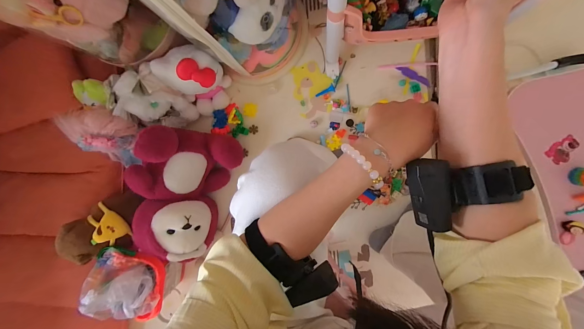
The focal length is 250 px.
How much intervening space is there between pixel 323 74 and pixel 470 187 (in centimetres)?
54.8

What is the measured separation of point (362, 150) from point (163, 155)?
0.509 m

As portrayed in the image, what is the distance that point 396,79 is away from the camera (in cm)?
67.8

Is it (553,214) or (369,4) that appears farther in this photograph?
(369,4)

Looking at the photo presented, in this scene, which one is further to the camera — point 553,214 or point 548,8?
point 548,8

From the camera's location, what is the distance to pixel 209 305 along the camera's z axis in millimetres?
235

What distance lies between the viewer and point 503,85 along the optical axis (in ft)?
0.737

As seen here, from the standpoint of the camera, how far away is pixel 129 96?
22.80 inches

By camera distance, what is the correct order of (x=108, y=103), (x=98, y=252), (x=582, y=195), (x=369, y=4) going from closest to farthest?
(x=582, y=195) → (x=369, y=4) → (x=108, y=103) → (x=98, y=252)

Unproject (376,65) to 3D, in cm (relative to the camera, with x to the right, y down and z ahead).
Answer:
(23.4, -27.2, 68.5)

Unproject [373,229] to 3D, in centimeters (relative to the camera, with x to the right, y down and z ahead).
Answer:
(23.3, 18.7, 71.1)

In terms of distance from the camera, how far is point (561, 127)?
40.3 cm

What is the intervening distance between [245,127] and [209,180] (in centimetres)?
18.9

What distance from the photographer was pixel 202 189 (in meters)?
0.713

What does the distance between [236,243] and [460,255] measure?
217 millimetres

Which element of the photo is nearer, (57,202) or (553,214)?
(553,214)

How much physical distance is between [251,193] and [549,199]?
1.606 ft

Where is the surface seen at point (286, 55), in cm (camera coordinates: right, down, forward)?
(-1.6, -29.8, 67.9)

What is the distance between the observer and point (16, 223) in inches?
33.47

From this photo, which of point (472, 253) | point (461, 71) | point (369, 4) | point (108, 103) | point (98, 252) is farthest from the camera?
point (98, 252)

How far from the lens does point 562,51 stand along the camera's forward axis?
641mm

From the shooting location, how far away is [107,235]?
0.645 meters

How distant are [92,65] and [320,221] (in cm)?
79.0
